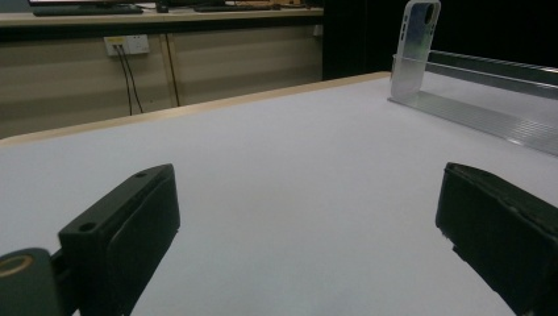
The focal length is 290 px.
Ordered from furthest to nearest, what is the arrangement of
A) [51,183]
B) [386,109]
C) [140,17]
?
[140,17], [386,109], [51,183]

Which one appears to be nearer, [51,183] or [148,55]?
[51,183]

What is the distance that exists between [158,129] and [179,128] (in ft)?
0.087

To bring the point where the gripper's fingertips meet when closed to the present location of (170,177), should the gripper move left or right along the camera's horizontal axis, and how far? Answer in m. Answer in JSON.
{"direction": "left", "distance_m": 0.044}

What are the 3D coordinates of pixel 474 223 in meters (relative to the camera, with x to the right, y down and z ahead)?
(0.055, 0.018, 0.080)

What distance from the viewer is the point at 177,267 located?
0.191 m

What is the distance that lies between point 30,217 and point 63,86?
1.225 m

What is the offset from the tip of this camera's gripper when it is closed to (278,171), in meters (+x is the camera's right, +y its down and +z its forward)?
(-0.011, 0.006, 0.178)

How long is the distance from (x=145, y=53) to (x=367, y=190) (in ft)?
4.423

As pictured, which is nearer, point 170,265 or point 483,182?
point 483,182

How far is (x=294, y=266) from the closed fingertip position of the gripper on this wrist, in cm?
10.3

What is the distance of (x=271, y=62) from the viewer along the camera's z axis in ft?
5.653

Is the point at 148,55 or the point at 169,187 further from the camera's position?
the point at 148,55

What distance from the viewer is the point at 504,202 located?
0.232 ft

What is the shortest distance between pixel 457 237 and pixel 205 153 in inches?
10.76

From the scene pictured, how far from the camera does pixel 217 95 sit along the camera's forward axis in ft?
5.314

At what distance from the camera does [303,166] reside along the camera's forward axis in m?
0.300

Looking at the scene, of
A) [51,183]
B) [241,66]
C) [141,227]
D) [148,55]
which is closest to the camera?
[141,227]

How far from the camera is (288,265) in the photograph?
0.194 meters

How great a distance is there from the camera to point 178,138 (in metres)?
0.351

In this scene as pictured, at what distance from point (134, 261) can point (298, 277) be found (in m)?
0.137

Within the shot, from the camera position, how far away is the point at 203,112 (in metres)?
0.422

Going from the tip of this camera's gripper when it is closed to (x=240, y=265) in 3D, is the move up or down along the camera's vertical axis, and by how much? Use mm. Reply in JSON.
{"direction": "down", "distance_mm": 65}

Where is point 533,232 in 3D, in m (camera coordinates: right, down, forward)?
(0.056, 0.016, 0.063)

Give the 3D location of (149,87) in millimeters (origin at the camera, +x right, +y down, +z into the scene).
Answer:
(-629, -342, 1378)

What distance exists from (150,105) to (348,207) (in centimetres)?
139.9

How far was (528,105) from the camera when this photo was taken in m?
0.333
